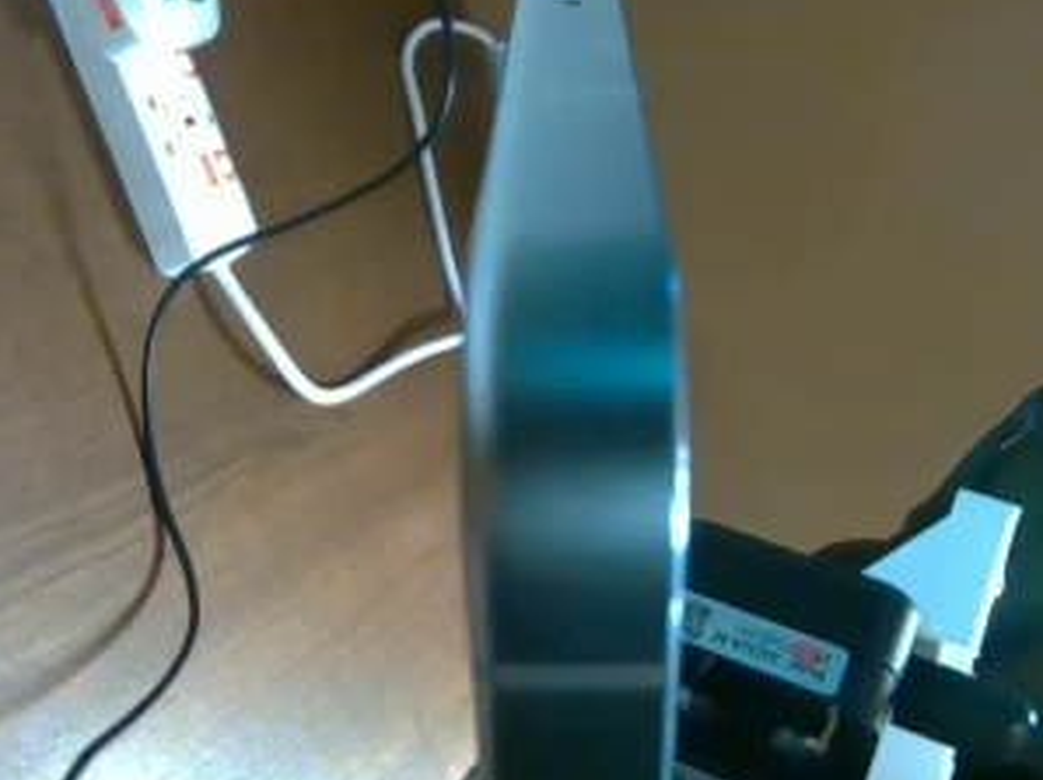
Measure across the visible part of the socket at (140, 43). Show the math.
True size ≈ 7.1 cm
Edges: (78, 69), (217, 13)
Size in the image = √((217 − 78)² + (69 − 13)²) = 150 px
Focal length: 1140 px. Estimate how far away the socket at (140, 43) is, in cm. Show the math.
Distance = focal length × true size / size in the image = 1140 × 7.1 / 150 = 54.0 cm
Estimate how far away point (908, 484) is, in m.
0.925
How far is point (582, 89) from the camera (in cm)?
8.0
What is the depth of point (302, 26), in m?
0.727
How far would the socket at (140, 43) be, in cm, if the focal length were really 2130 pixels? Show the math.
Distance = focal length × true size / size in the image = 2130 × 7.1 / 150 = 100.8 cm
